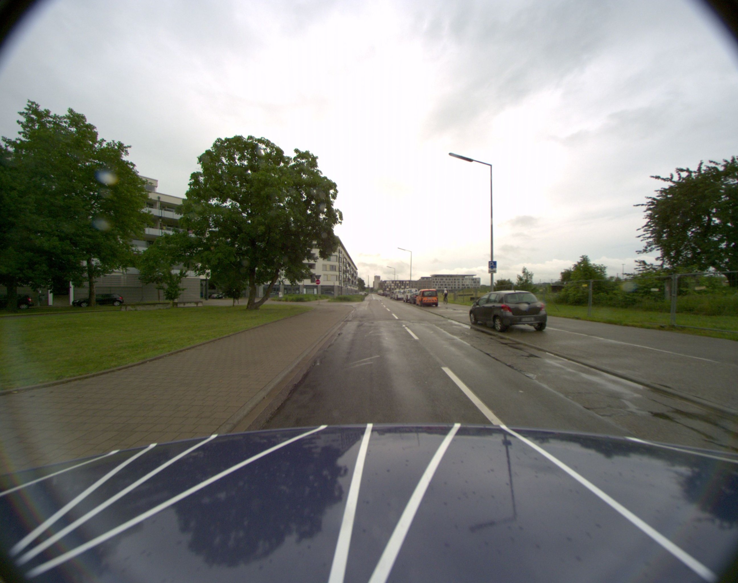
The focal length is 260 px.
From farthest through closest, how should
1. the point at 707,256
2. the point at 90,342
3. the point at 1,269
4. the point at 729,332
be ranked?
the point at 707,256 → the point at 1,269 → the point at 729,332 → the point at 90,342

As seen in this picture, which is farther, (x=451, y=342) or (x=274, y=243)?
(x=274, y=243)

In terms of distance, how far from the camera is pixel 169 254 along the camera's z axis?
50.9ft

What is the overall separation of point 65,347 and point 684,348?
54.8ft

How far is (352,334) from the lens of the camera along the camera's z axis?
10.1 metres

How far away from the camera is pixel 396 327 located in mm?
11758

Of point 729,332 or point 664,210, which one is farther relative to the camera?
point 664,210

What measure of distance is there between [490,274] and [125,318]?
62.2 feet

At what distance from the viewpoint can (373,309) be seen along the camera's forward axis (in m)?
23.4

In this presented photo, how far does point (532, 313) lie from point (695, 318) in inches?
443

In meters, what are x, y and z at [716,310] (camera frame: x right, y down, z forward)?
(17.85, 0.83, 13.35)

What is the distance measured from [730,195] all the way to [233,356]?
3133cm

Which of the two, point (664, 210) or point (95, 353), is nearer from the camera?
point (95, 353)

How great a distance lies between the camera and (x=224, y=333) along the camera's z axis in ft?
31.7

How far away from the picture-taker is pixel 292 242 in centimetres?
1811

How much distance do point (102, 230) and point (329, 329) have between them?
19.6m

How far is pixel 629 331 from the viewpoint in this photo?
9.76 meters

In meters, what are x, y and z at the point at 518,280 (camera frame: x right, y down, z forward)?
(21.66, -2.00, 37.86)

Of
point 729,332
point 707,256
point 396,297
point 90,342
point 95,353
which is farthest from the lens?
point 396,297

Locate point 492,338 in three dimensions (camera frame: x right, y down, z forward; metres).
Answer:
(4.47, 1.59, 9.46)

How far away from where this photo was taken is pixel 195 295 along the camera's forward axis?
1550 inches

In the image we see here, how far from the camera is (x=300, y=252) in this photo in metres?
18.5

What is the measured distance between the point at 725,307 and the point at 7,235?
39.1 meters
